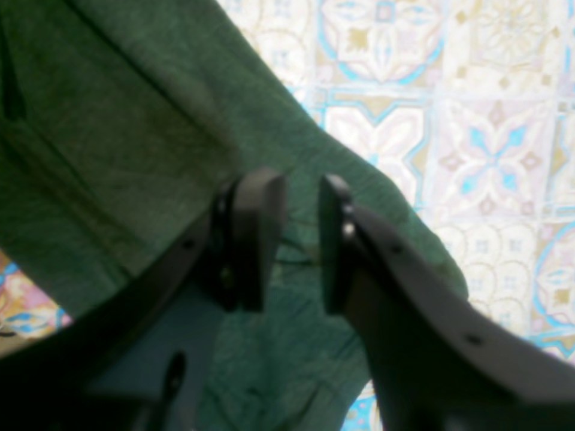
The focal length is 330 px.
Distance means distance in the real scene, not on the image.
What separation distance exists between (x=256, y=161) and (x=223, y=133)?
0.02m

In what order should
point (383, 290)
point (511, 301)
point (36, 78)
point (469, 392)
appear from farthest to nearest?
point (511, 301) > point (36, 78) > point (383, 290) > point (469, 392)

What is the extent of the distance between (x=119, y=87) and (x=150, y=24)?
36 mm

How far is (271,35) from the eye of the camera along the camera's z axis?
0.619 ft

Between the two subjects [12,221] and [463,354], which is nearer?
[463,354]

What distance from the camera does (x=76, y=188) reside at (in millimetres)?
176

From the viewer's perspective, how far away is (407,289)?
6.5 centimetres

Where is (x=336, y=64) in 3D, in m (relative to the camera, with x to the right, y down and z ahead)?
(0.030, -0.091, 0.198)

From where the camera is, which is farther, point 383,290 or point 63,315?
point 63,315

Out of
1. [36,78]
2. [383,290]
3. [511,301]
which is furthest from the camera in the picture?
[511,301]

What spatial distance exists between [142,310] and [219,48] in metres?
0.16

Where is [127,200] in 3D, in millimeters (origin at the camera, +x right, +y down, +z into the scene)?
(-85, -8, 175)

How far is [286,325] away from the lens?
19.3 centimetres

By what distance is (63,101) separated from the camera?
17.0cm

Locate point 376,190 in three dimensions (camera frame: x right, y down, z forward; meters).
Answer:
(0.054, -0.015, 0.199)

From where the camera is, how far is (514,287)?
24.6 centimetres

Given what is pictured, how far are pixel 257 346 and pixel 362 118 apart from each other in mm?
152

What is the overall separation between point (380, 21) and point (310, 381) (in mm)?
224

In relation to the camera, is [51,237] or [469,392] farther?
[51,237]

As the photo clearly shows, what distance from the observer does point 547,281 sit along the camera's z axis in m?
0.25

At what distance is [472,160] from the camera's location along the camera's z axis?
224mm

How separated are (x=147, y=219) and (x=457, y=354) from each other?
15.7 centimetres

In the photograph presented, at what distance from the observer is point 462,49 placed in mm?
212
